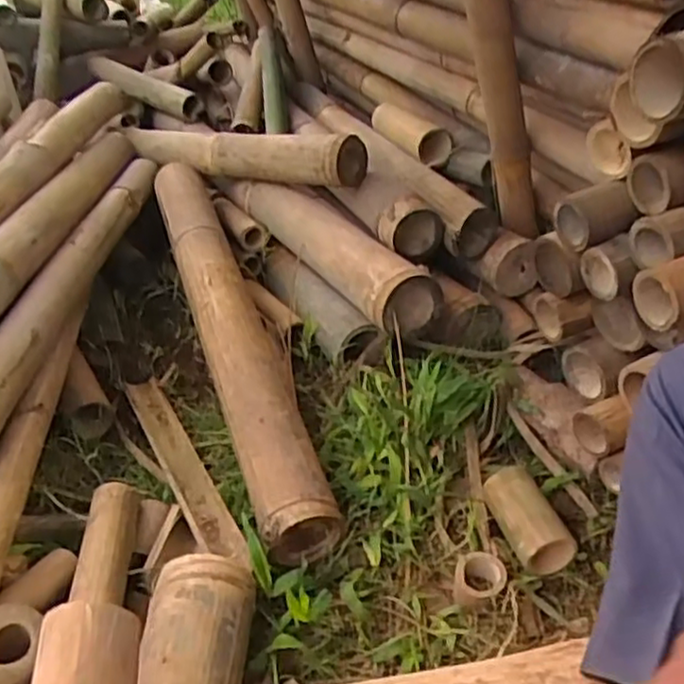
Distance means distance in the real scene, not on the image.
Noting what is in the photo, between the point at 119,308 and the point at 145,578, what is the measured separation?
0.567m

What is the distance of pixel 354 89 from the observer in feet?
5.474

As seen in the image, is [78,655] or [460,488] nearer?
[78,655]

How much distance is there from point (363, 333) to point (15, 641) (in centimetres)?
56.8

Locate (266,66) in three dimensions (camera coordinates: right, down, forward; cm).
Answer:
(-15.5, -56.7, 142.1)

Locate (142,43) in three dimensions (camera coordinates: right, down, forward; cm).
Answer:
(-55.3, -82.6, 190.8)

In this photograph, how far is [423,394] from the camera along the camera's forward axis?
81.7 centimetres

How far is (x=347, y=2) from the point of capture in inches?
55.76

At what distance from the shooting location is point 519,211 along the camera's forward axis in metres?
1.038

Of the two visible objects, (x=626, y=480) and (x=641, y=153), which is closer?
(x=626, y=480)

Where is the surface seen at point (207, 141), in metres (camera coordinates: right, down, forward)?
(-0.231, -0.345, 1.186)

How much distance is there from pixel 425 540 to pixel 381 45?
3.423 ft

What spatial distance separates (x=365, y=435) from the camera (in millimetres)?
837

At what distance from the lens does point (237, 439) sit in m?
0.771

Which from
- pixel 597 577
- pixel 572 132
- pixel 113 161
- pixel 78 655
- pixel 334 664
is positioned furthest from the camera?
pixel 113 161

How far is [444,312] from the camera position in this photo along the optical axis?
3.038 ft

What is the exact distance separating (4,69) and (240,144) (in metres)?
0.600

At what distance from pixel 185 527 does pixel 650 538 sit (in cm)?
44.9

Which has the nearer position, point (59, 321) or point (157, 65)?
point (59, 321)

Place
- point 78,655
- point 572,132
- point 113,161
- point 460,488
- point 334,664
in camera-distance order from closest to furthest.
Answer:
point 78,655 → point 334,664 → point 460,488 → point 572,132 → point 113,161

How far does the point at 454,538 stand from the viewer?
2.362 ft

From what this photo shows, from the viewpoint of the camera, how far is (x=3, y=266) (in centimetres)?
81.6

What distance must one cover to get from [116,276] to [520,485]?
0.775 meters
